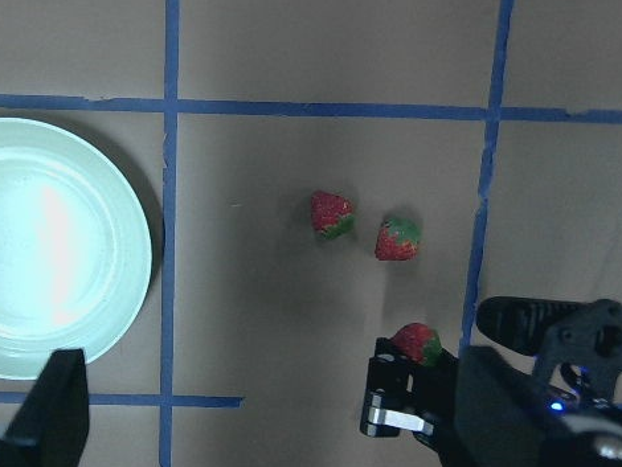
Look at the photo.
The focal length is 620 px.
[request] does the plate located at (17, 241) fall within 30 cm of gripper tips
[reply] No
